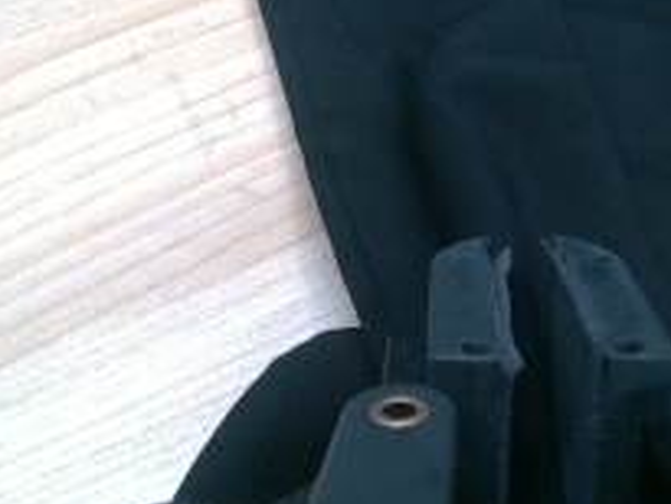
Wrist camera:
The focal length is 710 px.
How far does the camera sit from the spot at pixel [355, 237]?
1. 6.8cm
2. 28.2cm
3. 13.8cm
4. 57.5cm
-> 3
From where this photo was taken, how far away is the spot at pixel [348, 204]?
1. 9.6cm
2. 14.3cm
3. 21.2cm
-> 2
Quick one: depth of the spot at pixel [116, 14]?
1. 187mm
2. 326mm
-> 1
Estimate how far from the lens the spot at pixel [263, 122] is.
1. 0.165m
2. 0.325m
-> 1
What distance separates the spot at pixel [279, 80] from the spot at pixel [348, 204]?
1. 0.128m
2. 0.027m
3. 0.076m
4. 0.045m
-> 4
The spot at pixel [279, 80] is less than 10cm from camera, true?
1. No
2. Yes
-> 1
